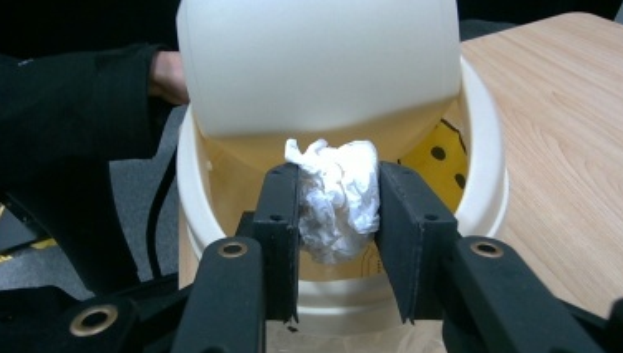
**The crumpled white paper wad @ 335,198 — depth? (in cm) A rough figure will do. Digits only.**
10

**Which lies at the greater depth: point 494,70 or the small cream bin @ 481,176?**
point 494,70

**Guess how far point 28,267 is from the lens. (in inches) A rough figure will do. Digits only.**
48

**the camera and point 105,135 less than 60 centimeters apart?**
Yes.

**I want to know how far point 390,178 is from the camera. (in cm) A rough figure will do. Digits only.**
9

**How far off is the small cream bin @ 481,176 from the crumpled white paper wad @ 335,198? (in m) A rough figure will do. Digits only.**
0.05

